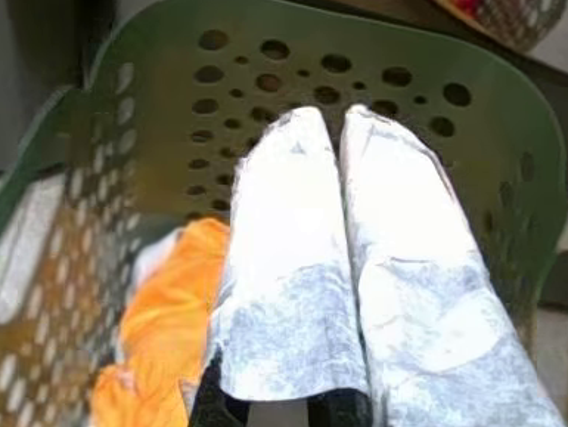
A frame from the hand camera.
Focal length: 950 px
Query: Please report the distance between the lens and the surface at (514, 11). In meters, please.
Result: 0.535 m
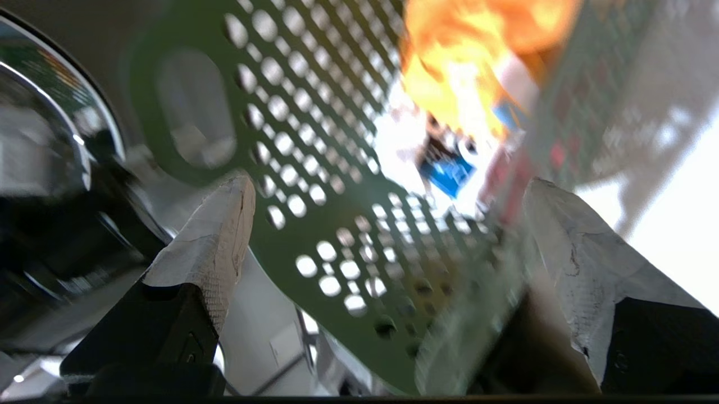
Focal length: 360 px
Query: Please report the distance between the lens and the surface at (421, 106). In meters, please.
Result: 0.387 m
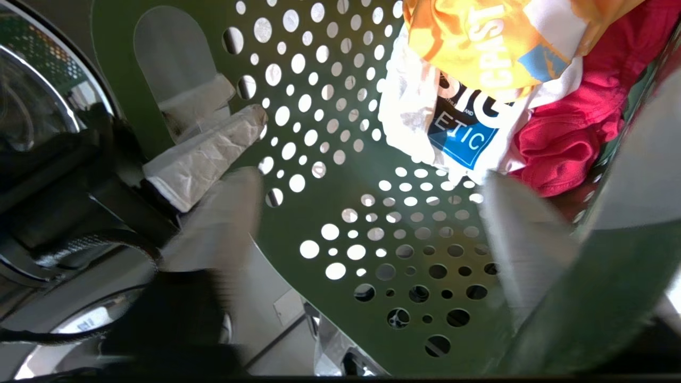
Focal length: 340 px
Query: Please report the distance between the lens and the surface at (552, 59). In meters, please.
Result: 0.239 m
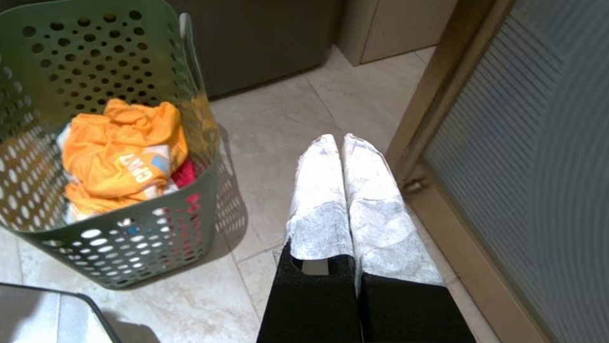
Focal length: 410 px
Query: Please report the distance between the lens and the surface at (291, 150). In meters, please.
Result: 0.883 m
